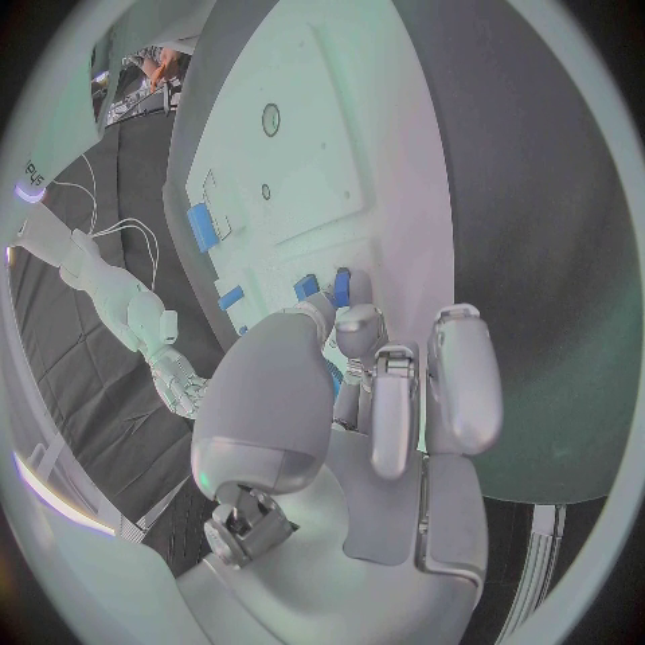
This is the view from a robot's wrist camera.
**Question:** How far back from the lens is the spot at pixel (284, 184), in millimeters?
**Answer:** about 129 mm

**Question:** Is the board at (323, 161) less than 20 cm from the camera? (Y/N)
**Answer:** Y

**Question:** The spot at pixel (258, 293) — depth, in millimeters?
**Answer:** about 246 mm

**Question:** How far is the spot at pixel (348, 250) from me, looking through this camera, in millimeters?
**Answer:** about 125 mm

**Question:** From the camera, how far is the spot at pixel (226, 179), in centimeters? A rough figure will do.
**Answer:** about 16 cm

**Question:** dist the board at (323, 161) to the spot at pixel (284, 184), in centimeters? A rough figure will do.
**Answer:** about 4 cm

